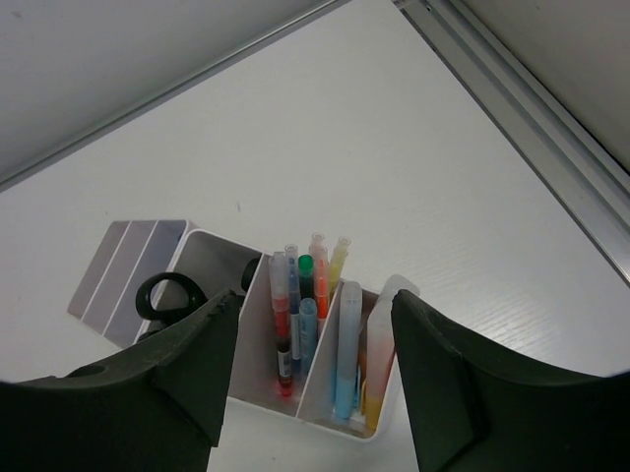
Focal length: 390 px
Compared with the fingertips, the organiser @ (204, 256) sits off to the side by 7.7 cm left.
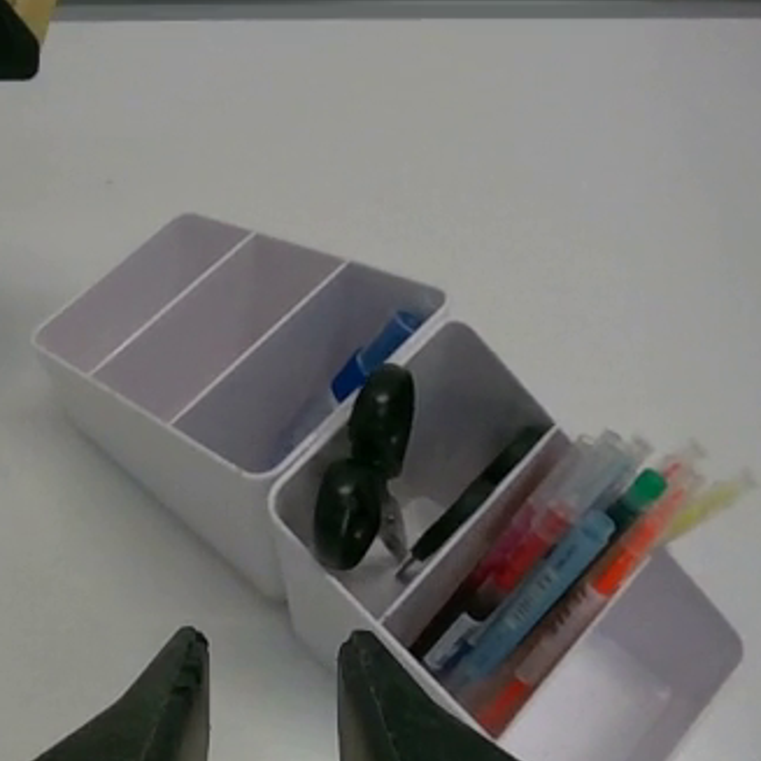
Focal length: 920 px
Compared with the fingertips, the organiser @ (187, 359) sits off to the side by 3.6 cm left.
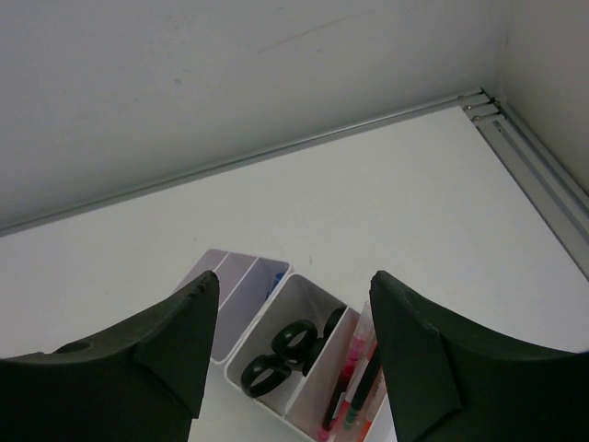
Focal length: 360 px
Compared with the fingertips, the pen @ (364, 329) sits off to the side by 5.2 cm right.
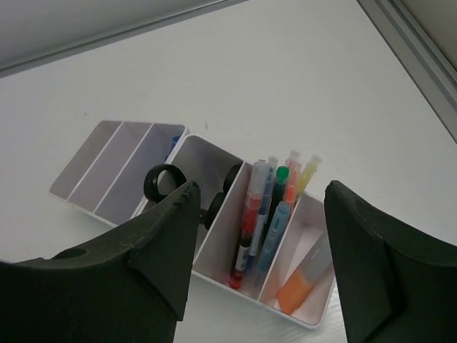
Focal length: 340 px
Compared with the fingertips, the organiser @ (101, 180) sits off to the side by 15.3 cm left.
